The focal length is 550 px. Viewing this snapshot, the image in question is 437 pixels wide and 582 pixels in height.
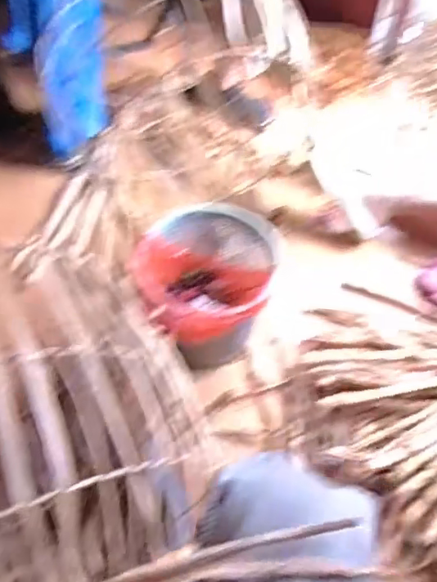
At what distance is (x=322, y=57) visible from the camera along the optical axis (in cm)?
163.7

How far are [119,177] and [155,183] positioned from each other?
0.083 m

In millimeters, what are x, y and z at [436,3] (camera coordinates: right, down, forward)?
(896, -1182, 2203)

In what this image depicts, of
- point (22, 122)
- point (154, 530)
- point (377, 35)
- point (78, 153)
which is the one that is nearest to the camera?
point (154, 530)

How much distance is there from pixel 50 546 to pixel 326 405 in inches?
26.41

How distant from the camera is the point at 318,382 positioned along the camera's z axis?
3.279 ft

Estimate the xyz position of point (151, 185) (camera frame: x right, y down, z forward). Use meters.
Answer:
(-0.156, -0.249, 1.304)

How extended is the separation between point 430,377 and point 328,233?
0.413 m

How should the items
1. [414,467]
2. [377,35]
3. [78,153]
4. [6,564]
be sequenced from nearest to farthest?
[6,564], [414,467], [78,153], [377,35]

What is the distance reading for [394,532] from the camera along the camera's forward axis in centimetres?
84.4

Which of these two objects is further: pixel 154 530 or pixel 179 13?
pixel 179 13

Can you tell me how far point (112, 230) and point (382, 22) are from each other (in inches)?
40.84

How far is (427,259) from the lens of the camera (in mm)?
1230

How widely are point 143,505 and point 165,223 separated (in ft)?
2.002

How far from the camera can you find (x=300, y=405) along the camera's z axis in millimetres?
980

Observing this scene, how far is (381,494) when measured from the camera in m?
0.858

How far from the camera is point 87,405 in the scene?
1.412 feet

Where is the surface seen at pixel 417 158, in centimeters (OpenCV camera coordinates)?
(52.7, -35.1, 142.8)

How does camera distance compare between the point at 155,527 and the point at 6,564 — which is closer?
the point at 6,564

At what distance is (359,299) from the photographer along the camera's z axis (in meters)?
1.151

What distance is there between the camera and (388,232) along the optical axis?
50.60 inches

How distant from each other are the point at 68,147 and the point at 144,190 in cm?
19.2

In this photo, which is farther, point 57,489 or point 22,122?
point 22,122
